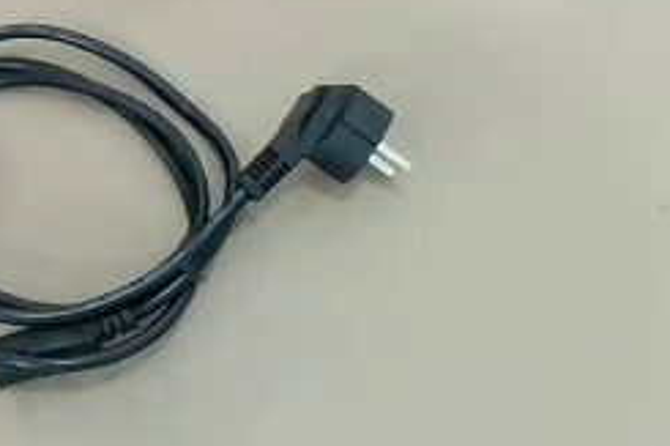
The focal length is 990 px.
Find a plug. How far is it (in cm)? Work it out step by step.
Location: (335, 124)
Edges: (312, 87), (326, 174)
Span in pixels = sqrt((326 - 312)^2 + (174 - 87)^2) = 88 px
Real span: about 3.6 cm
Depth = focal length * real span / span in pixels = 990 * 3.6 / 88 = 40.5 cm
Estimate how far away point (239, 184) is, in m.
0.391
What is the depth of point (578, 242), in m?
0.409
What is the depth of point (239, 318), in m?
0.401
